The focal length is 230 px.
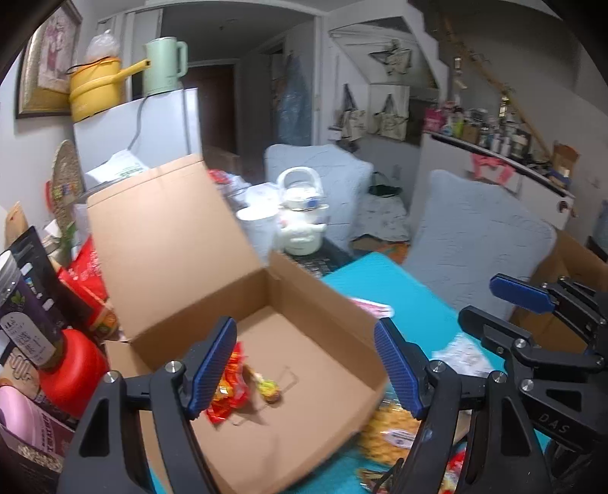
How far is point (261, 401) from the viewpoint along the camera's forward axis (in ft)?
0.839

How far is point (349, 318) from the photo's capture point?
0.253 meters

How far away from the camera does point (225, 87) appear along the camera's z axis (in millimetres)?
2718

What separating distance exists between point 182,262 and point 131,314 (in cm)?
10.2

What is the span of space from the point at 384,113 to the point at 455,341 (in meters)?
2.337

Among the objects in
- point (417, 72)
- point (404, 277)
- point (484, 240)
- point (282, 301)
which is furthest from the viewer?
point (417, 72)

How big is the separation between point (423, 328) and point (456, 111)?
5.575ft

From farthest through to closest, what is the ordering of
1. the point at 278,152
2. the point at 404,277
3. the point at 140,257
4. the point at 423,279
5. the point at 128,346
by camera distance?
the point at 278,152, the point at 423,279, the point at 404,277, the point at 140,257, the point at 128,346

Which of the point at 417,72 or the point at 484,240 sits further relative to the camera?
the point at 417,72

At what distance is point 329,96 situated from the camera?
5.117 ft

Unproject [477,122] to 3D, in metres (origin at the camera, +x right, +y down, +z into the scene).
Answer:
(1.190, -0.918, 1.050)

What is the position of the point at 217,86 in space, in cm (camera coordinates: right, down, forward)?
(-128.6, -256.7, 263.8)

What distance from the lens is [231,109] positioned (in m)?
2.964

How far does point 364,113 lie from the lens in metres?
1.822

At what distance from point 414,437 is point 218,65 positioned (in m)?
4.052

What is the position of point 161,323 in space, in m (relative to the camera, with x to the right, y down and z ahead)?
(-0.178, 0.084, 0.247)

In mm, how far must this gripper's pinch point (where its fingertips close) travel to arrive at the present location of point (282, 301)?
224

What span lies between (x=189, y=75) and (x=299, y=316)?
3.753 m

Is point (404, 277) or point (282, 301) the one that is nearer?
point (282, 301)

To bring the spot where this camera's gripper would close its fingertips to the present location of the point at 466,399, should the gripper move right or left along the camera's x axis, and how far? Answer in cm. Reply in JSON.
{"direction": "right", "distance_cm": 5.8}

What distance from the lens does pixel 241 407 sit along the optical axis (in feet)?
0.807

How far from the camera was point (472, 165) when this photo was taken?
103.0cm

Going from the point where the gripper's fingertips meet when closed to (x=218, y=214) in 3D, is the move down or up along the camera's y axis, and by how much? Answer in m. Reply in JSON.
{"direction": "up", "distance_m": 0.101}

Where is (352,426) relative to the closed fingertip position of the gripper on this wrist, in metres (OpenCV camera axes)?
(0.047, 0.125, 0.043)

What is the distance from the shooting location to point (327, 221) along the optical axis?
656 mm

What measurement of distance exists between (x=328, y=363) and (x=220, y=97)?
3.784m
